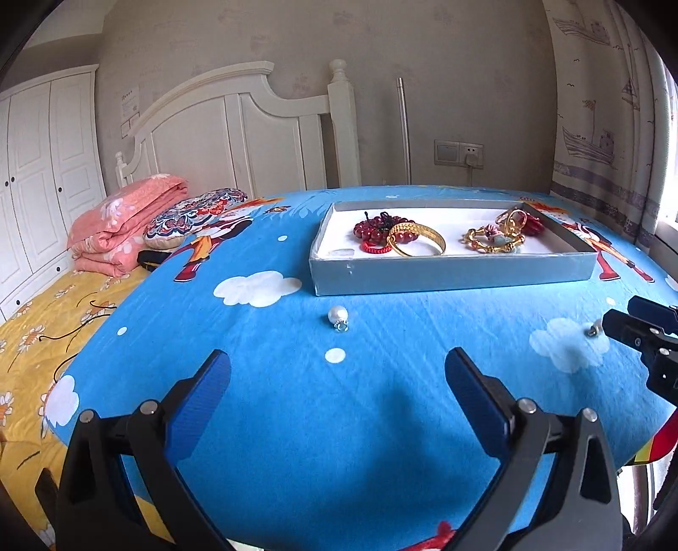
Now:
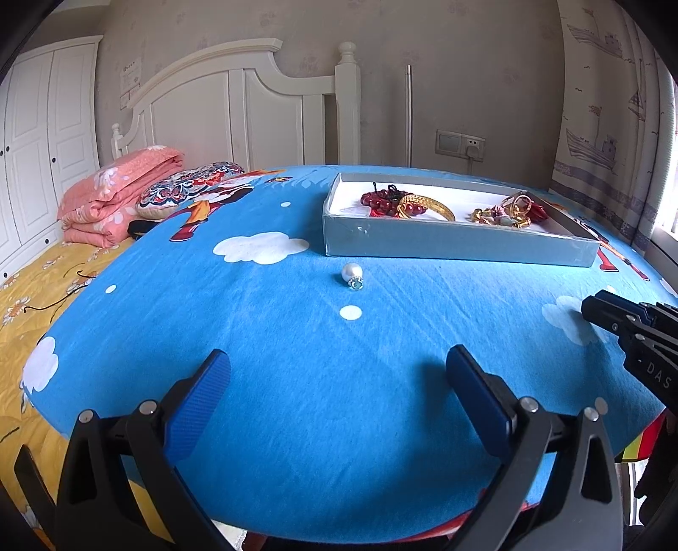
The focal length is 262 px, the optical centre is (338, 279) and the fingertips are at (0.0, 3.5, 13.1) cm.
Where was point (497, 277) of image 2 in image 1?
[485, 306]
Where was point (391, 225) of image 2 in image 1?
[375, 264]
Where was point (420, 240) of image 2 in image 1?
[406, 275]
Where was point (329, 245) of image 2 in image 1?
[318, 286]
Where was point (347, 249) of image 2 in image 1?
[335, 289]
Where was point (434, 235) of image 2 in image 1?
[419, 270]
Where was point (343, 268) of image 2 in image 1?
[330, 311]
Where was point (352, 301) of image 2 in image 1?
[337, 344]
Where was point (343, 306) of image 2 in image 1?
[328, 349]
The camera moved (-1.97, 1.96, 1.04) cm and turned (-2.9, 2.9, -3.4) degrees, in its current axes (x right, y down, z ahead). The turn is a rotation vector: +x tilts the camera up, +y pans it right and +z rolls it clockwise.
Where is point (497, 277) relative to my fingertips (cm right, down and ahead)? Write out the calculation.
In image 1: (485, 306)
Lens distortion: too large to triangulate
Depth by eye: about 17.6 cm
Right of the camera: about 12.4 cm
Down from the camera: about -0.1 cm
From the fingertips = (right, down, depth) - fingertips = (12.4, -0.1, 17.6) - (0.0, 3.5, 13.1) = (12.4, -3.6, 4.5) cm
If I closed now, would that point be between the fingertips? no
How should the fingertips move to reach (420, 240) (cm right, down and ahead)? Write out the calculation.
In image 1: (406, 275)
Lens distortion: too large to triangulate
Depth by eye: about 18.8 cm
Right of the camera: about 6.2 cm
Down from the camera: about -2.9 cm
From the fingertips = (right, down, depth) - fingertips = (6.2, -2.9, 18.8) - (0.0, 3.5, 13.1) = (6.2, -6.4, 5.7) cm
If I closed now, would that point be between the fingertips? no
